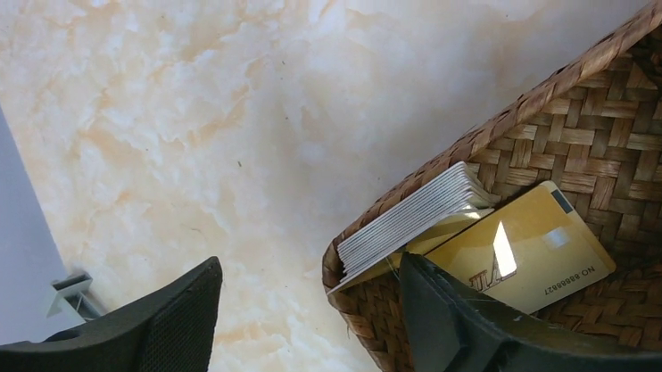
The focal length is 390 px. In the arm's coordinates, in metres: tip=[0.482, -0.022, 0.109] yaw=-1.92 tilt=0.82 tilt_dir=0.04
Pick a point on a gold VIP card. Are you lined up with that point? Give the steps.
Gold VIP card: at (528, 254)
Where the gripper would land if it went straight down: (321, 260)
Offset right in the image ≈ 0.082 m
Offset up in the image ≈ -0.005 m
Image right, in the arm's axes = (cos(yaw), sin(yaw)) = (cos(-1.92), sin(-1.92)) = (-0.342, -0.940)
Image up, in the arm's axes = (-sin(yaw), cos(yaw)) = (0.940, -0.342)
Move = offset right × image right + offset up × image up = 0.082 × (-0.342, -0.940) + (-0.005) × (0.940, -0.342) = (-0.033, -0.075) m
Target = tip + move = (0.482, -0.022) + (-0.033, -0.075) = (0.449, -0.097) m
Length of the move = √((-0.033)² + (-0.075)²) = 0.082 m
Lined up (within 0.02 m)? 0.082 ≥ 0.02, so no
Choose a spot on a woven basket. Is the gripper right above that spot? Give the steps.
Woven basket: at (589, 134)
Where the gripper would land if it went straight down: (321, 260)
Offset right in the image ≈ 0.105 m
Offset up in the image ≈ 0.052 m
Image right, in the arm's axes = (cos(yaw), sin(yaw)) = (cos(-1.92), sin(-1.92)) = (-0.342, -0.940)
Image up, in the arm's axes = (-sin(yaw), cos(yaw)) = (0.940, -0.342)
Move = offset right × image right + offset up × image up = 0.105 × (-0.342, -0.940) + 0.052 × (0.940, -0.342) = (0.013, -0.116) m
Target = tip + move = (0.482, -0.022) + (0.013, -0.116) = (0.495, -0.138) m
Length of the move = √(0.013² + (-0.116)²) = 0.117 m
Lined up (within 0.02 m)? 0.117 ≥ 0.02, so no
